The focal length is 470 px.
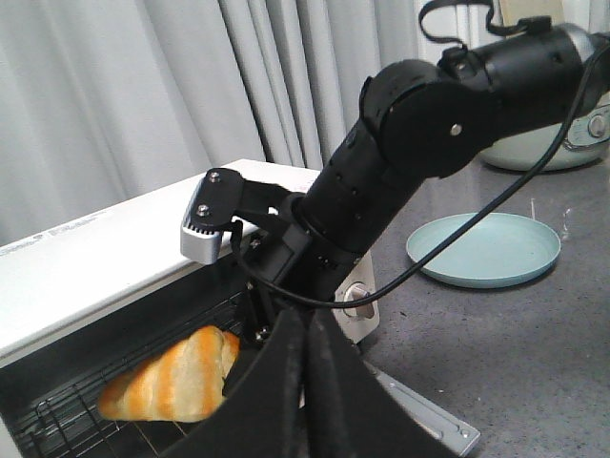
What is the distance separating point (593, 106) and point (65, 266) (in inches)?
14.74

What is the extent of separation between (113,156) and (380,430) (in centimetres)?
63.2

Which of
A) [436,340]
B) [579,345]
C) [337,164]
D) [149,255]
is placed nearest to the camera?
[337,164]

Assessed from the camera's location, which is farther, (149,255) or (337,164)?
(149,255)

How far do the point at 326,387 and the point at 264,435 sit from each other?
0.017 meters

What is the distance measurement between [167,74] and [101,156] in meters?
0.137

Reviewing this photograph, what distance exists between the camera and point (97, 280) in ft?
1.098

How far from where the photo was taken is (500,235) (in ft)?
2.170

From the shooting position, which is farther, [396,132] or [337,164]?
[337,164]

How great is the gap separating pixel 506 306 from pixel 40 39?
0.624m

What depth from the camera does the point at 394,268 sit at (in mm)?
652

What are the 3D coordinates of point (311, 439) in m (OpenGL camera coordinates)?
(0.001, -0.036, -0.073)

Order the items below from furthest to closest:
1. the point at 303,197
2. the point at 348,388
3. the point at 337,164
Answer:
the point at 303,197
the point at 337,164
the point at 348,388

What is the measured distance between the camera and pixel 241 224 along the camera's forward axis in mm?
313

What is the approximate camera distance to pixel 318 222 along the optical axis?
29.7cm

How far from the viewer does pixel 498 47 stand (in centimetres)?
24.7

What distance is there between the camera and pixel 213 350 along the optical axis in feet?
1.223

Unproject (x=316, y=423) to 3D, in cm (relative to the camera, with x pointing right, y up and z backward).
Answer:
(0.2, -3.2, -7.2)

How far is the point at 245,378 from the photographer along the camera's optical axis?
3.16 inches

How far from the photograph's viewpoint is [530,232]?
2.134 ft

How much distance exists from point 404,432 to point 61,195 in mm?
604

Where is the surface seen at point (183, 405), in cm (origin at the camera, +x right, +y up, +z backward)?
(-9.3, -14.9, -36.0)

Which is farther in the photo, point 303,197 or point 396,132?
point 303,197
